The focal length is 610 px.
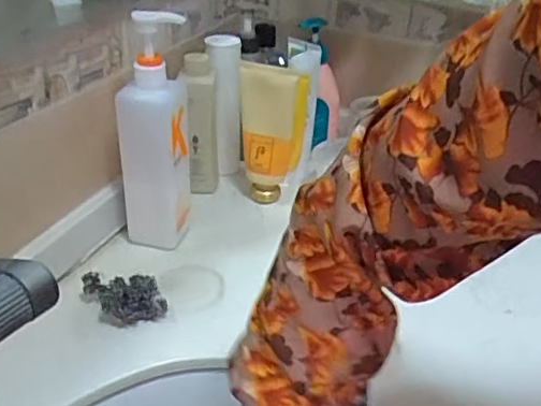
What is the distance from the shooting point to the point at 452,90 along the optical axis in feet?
0.940

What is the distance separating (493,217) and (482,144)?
0.119 feet

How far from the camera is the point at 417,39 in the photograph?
0.809 meters

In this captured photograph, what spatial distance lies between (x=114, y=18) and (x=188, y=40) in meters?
0.164

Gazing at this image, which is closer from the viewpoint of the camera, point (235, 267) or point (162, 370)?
point (162, 370)

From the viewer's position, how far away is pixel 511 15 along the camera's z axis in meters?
0.255

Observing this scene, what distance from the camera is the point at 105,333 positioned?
574 millimetres

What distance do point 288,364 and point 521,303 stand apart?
0.349m

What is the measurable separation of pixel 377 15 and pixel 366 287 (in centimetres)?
57.9

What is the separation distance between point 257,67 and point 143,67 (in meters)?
0.160

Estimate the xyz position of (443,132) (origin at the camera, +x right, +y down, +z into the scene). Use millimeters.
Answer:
(82, -33, 290)

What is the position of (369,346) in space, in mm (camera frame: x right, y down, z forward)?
(62, 90, 385)

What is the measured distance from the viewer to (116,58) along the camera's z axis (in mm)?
636

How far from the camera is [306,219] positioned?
1.239 feet

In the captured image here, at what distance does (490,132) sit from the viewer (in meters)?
0.268

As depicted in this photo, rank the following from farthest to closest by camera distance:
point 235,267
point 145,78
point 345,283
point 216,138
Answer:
point 216,138
point 235,267
point 145,78
point 345,283

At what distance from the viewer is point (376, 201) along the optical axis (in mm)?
327

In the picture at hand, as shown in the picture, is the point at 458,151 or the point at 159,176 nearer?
the point at 458,151

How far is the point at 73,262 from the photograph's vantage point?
0.636 metres

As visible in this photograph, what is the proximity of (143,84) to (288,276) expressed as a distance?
314 mm

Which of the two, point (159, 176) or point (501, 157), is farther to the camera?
point (159, 176)

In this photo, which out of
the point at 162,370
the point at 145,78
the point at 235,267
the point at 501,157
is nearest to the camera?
the point at 501,157

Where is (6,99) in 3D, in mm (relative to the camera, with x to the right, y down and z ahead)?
(-221, -87, 510)
